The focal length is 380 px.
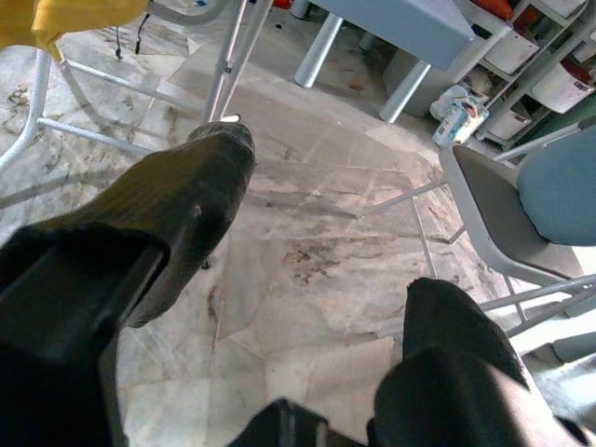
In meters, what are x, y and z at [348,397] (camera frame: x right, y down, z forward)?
(0.122, 0.413, 0.852)

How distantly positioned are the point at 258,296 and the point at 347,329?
0.805 ft

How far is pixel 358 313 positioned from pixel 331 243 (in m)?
0.229

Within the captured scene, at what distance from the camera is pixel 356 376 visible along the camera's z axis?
87.9cm

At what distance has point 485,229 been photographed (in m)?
0.754

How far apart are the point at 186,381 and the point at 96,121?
2.313 feet

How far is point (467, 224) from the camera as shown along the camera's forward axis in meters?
0.804

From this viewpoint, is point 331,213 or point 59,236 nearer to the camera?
point 59,236

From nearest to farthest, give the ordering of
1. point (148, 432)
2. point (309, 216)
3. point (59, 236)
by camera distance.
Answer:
point (59, 236) → point (148, 432) → point (309, 216)

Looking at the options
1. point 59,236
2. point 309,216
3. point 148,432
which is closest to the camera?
point 59,236

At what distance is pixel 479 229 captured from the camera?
76.6cm

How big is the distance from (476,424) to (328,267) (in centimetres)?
96.9

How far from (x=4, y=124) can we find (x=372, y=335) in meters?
1.027

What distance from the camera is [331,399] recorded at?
0.846 m

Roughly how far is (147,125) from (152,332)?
0.575 m

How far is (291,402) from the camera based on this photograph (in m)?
0.101

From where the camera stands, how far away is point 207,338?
0.821 m

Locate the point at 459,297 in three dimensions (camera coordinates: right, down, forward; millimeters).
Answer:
(46, 22, 103)

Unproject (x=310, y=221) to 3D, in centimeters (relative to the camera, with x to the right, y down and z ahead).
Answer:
(4.5, 0.9, 114.2)

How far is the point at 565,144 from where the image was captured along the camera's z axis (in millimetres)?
783

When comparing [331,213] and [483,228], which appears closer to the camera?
[483,228]

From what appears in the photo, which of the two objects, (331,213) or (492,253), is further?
(331,213)

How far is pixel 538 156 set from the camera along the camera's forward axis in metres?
0.826
